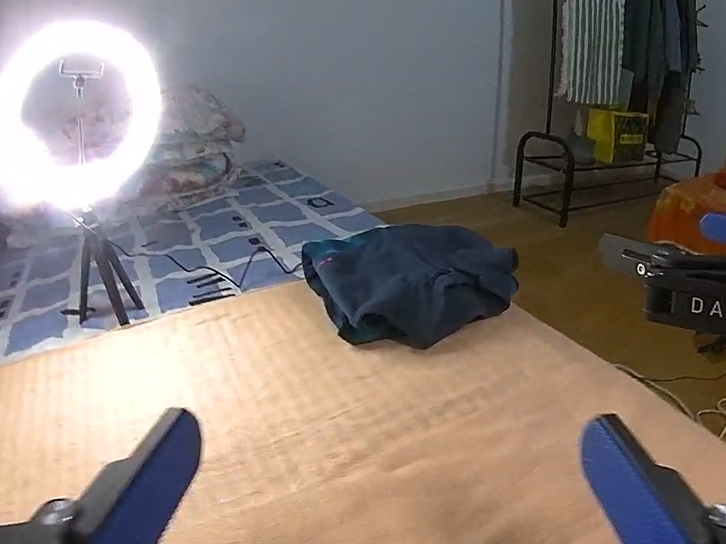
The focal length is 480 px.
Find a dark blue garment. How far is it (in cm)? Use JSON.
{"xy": [416, 286], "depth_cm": 66.4}
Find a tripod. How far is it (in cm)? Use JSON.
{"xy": [81, 122], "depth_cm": 58.1}
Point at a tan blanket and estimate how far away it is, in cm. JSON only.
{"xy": [309, 488], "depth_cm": 45.0}
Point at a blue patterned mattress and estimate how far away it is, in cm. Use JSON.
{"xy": [203, 251], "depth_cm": 101.1}
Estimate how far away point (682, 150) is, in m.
2.824
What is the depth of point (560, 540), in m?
0.389
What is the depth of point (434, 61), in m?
2.047
